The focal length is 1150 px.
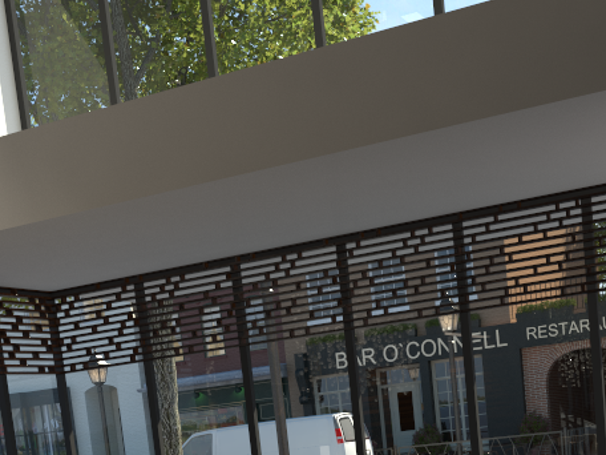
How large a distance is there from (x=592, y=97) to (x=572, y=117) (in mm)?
327

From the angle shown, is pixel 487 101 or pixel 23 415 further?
pixel 23 415

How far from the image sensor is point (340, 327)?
8.51 metres

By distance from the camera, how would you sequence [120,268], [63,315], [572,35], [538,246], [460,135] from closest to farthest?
[572,35] → [460,135] → [538,246] → [120,268] → [63,315]

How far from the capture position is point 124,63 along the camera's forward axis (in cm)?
952

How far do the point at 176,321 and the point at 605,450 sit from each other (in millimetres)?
3394

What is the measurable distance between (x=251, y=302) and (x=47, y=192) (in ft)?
7.79

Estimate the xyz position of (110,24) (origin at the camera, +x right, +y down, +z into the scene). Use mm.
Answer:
(-1455, -1446, 9603)

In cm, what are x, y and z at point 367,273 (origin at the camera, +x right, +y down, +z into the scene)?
(46, 32, 847)

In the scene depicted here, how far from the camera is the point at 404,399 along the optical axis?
8.24 meters

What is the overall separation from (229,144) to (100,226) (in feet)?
4.12

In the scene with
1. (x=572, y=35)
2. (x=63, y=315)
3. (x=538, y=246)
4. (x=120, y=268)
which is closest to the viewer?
(x=572, y=35)

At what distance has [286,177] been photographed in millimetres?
6518

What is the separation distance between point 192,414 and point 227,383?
40cm

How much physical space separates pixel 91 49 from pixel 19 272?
2.03 meters

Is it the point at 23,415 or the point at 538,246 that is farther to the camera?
the point at 23,415

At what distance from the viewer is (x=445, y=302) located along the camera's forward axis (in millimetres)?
8198

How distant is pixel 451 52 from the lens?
590 centimetres

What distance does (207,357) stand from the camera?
29.4 feet

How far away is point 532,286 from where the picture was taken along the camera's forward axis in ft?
26.1

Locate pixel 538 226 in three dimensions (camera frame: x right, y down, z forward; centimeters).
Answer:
(156, 1, 798)

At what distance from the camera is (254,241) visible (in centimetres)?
836

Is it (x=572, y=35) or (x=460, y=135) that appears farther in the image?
(x=460, y=135)
